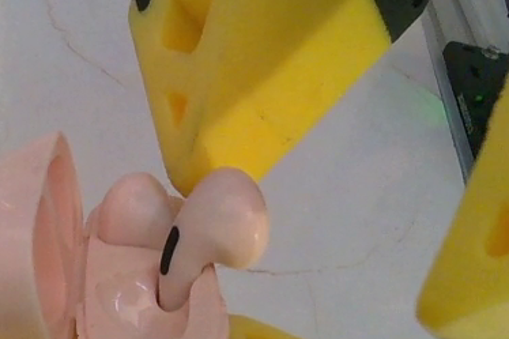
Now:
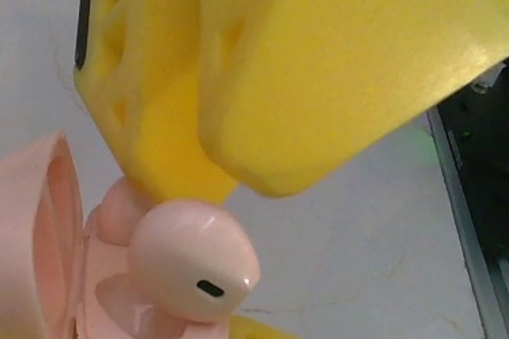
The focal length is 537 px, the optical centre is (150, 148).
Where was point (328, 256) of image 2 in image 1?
[336, 218]
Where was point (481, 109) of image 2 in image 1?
[492, 74]
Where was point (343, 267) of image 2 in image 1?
[352, 230]
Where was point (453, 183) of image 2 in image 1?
[463, 147]
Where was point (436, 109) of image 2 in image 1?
[444, 71]
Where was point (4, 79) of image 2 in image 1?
out of view
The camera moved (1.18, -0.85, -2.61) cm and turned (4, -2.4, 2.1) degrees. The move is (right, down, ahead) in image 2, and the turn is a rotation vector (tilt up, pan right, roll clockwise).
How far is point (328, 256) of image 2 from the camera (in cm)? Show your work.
In image 1: (336, 218)
Lens distortion: small
Corrected for the turn = (336, 218) rotated by (-4, 2.4, -2.1) degrees = (367, 250)
Parallax in x = 367 - 328 = 39 px
Pixels from centre = 367 - 150 = 217 px
Depth = (focal length * move right - pixels from centre * move ahead) / parallax = (537 * 1.18 - 217 * (-2.61)) / 39 = (633.66 - (-566.37)) / 39 = 1200.03 / 39 = 30.8 cm
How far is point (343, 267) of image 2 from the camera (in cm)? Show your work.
In image 1: (352, 230)
Lens distortion: small
Corrected for the turn = (352, 230) rotated by (-4, 2.4, -2.1) degrees = (385, 262)
Parallax in x = 385 - 343 = 42 px
Pixels from centre = 385 - 150 = 235 px
Depth = (focal length * move right - pixels from centre * move ahead) / parallax = (537 * 1.18 - 235 * (-2.61)) / 42 = (633.66 - (-613.35)) / 42 = 1247.01 / 42 = 29.7 cm
